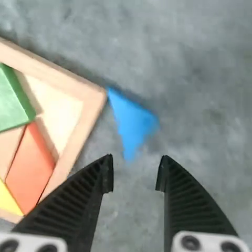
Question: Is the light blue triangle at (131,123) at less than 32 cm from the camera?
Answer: Yes

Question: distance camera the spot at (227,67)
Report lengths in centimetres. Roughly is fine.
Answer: That's 14 cm.

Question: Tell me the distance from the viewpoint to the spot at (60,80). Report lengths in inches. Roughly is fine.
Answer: The spot at (60,80) sits about 5 in away.

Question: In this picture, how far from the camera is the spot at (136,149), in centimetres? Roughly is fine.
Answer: Depth: 16 cm.

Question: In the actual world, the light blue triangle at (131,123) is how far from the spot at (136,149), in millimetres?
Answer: I get 24 mm.

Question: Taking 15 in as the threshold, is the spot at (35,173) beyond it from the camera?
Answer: No

